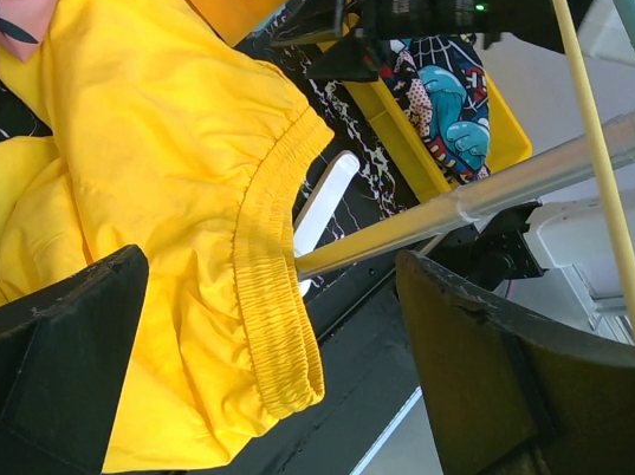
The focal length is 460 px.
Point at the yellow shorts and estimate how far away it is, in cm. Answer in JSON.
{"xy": [179, 154], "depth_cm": 44.8}
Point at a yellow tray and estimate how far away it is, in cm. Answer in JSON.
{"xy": [384, 115], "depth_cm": 60.9}
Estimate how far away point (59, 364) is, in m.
0.09
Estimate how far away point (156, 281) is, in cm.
39.1
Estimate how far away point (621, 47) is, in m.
0.35
